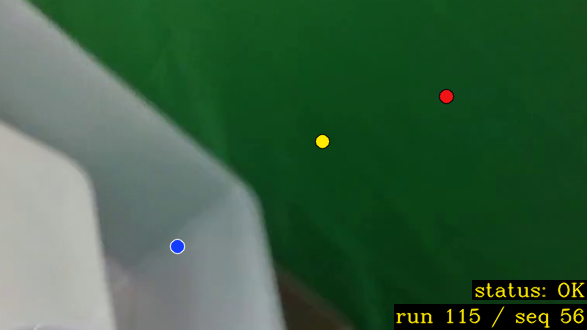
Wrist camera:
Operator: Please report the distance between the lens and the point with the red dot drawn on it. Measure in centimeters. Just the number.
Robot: 67.2
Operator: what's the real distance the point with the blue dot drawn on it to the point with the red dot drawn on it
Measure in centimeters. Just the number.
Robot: 29.2
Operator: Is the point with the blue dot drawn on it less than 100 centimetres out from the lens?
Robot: yes
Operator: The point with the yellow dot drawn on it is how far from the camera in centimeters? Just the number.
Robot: 68.5
